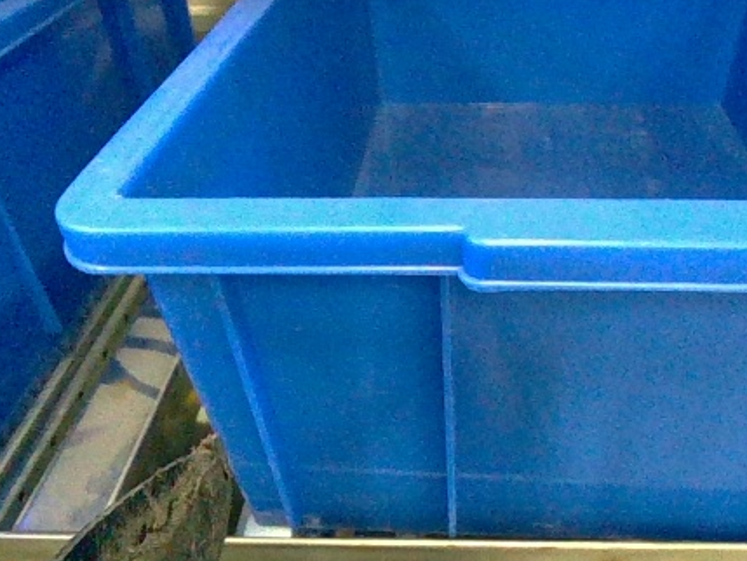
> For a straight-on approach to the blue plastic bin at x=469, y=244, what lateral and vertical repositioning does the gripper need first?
Left: 4 millimetres, up: 2 millimetres
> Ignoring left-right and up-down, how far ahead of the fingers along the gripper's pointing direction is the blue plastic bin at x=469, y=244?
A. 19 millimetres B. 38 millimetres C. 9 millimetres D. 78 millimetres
D
